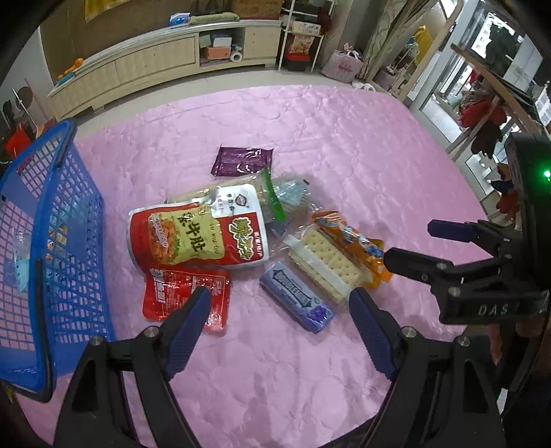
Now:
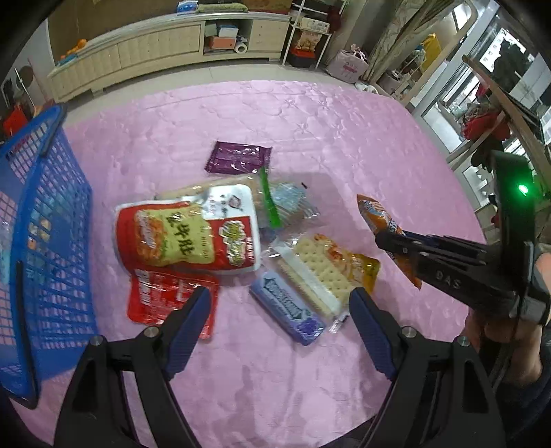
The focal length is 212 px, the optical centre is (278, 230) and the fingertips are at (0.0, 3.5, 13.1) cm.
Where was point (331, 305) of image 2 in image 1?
[341, 290]
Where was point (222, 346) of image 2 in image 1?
[235, 338]
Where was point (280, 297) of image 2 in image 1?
[289, 287]
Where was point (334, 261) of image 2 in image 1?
[341, 249]
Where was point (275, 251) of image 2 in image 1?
[284, 243]
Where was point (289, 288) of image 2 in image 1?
[297, 278]
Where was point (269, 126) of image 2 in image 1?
[269, 130]
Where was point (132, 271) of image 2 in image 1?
[146, 271]
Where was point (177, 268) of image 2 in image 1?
[190, 266]
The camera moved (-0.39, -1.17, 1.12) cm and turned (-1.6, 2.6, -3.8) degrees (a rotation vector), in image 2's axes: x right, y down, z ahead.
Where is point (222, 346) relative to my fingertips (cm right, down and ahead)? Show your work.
Same point in image 1: (235, 338)
Lens distortion: too large to triangulate
Estimated depth ≈ 16.1 cm
Right of the camera ≈ -4.9 cm
Down from the camera ≈ 10.2 cm
Offset = (right, down, depth) − fingertips = (-4.9, 10.2, 16.1) − (0.0, 3.5, 13.1) = (-4.9, 6.7, 3.0) cm
Between the fingers? no
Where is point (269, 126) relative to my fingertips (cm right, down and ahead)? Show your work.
Same point in image 1: (269, 130)
Lens distortion: small
Corrected for the turn = (269, 130) rotated by (1.6, -2.6, 3.8) degrees = (266, 122)
Disparity in y = 122 − 126 = -4 px, too small to triangulate
Estimated depth ≈ 27.2 cm
Right of the camera ≈ -1.2 cm
Down from the camera ≈ -14.6 cm
Offset = (right, down, depth) − fingertips = (-1.2, -14.6, 27.2) − (0.0, 3.5, 13.1) = (-1.2, -18.1, 14.1) cm
Between the fingers? no
